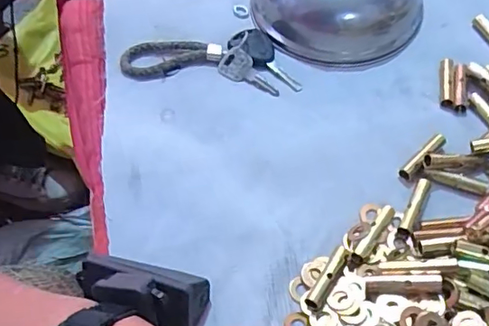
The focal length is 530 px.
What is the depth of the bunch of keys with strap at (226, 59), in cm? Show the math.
Edge pixels: (119, 63), (301, 86)
Physical size ≈ 14.6 cm
Size in pixels = √((301 - 119)² + (86 - 63)²) = 183 px
Distance from the camera = focal length × physical size / size in pixels = 530 × 14.6 / 183 = 42.3 cm
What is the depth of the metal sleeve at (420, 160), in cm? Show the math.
Edge pixels: (443, 135), (402, 179)
Physical size ≈ 4.2 cm
Size in pixels = √((443 - 402)² + (179 - 135)²) = 60 px
Distance from the camera = focal length × physical size / size in pixels = 530 × 4.2 / 60 = 37.1 cm
